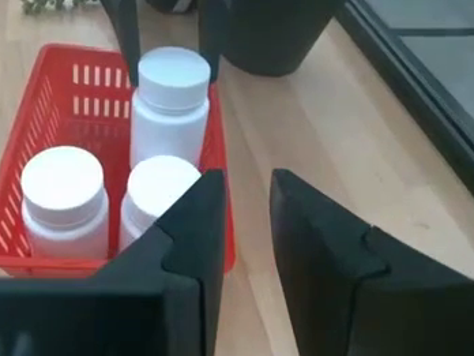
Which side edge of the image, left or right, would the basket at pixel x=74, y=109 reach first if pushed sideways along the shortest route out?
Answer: left
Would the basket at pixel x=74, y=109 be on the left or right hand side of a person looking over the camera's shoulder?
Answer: left
